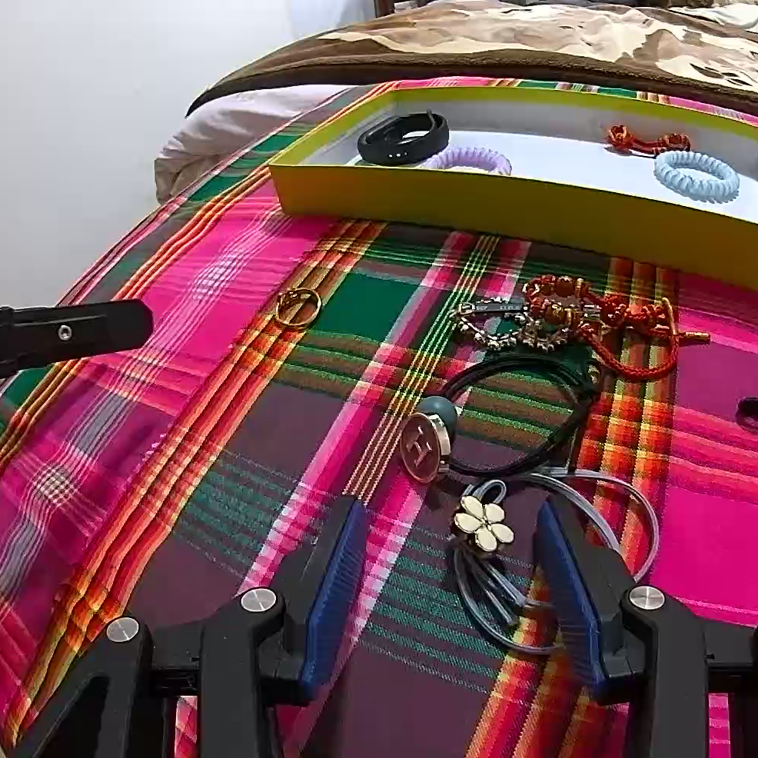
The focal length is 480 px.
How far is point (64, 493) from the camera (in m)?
0.147
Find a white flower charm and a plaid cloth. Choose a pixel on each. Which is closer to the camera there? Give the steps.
White flower charm: pixel (479, 517), depth ≈ 11.5 cm
Plaid cloth: pixel (150, 483), depth ≈ 14.8 cm
Comparison: 11.5 < 14.8
Closer: white flower charm
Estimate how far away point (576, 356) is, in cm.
16.3
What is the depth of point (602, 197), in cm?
17.4
